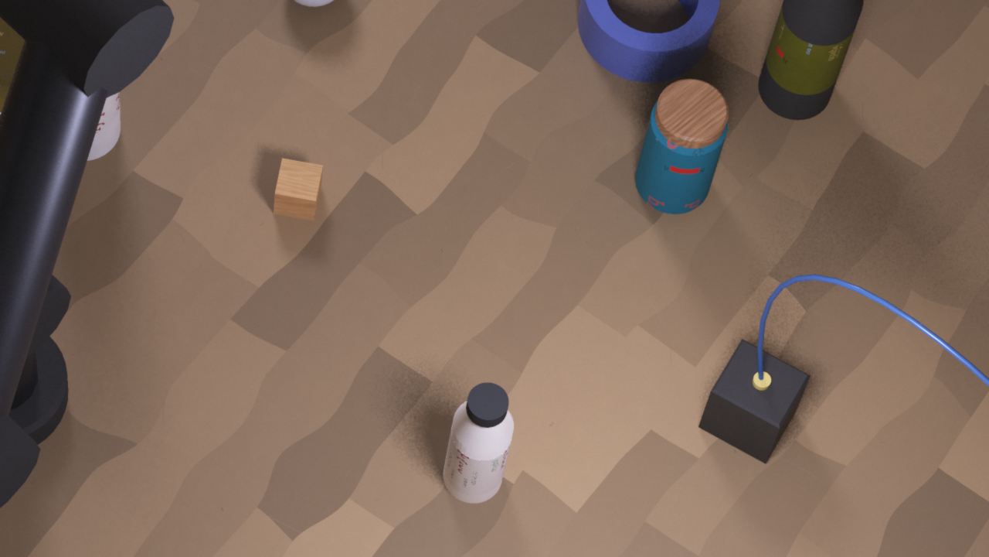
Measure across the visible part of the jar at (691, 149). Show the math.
True span ≈ 5.9 cm
Endpoints: (645, 136), (719, 157)
Span in the image = sqrt((719 - 645)^2 + (157 - 136)^2) = 77 px
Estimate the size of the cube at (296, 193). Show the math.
True span ≈ 4.4 cm
Endpoints: (293, 217), (302, 161)
Span in the image = sqrt((302 - 293)^2 + (217 - 161)^2) = 57 px
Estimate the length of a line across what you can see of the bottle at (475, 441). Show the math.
True span ≈ 4.4 cm
Endpoints: (449, 436), (508, 448)
Span in the image = sqrt((508 - 449)^2 + (448 - 436)^2) = 60 px
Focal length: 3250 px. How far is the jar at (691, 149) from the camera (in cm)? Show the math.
Depth = focal length * true span / span in the image = 3250 * 5.9 / 77 = 249.0 cm
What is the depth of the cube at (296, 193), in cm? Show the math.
Depth = focal length * true span / span in the image = 3250 * 4.4 / 57 = 250.9 cm
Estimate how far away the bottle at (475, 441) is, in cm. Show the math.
Depth = focal length * true span / span in the image = 3250 * 4.4 / 60 = 238.3 cm
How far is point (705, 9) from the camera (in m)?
2.614
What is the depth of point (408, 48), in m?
2.628
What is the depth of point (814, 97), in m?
2.601
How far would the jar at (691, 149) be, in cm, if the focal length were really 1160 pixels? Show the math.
Depth = focal length * true span / span in the image = 1160 * 5.9 / 77 = 88.9 cm
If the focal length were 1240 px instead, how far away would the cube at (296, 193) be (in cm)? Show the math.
Depth = focal length * true span / span in the image = 1240 * 4.4 / 57 = 95.7 cm
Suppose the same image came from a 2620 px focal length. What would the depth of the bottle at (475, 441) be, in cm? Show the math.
Depth = focal length * true span / span in the image = 2620 * 4.4 / 60 = 192.1 cm
